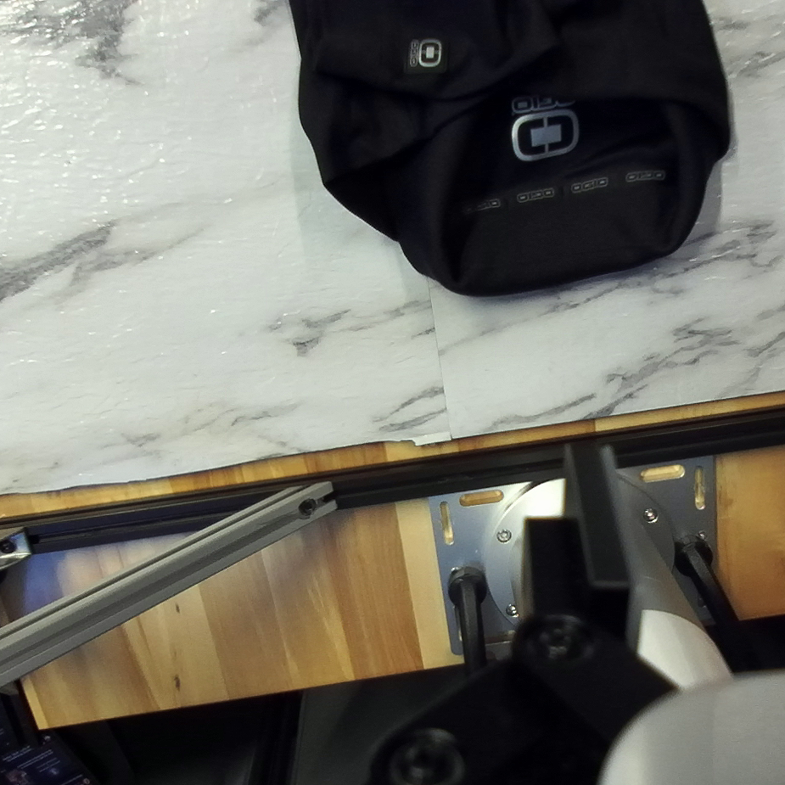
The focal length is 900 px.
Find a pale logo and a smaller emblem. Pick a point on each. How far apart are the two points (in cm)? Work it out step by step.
Pale logo: at (545, 131), depth: about 48.0 cm
Smaller emblem: at (424, 53), depth: about 44.0 cm
Difference in the image plane: about 6.6 cm
Depth difference = 48.0 - 44.0 = 4.0 cm
Straight-line distance = sqrt(difference in the image plane^2 + depth difference^2) = sqrt(6.6^2 + 4.0^2) = 7.7 cm
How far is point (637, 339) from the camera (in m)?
0.543
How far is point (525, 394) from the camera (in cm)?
55.0
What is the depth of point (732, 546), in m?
0.606
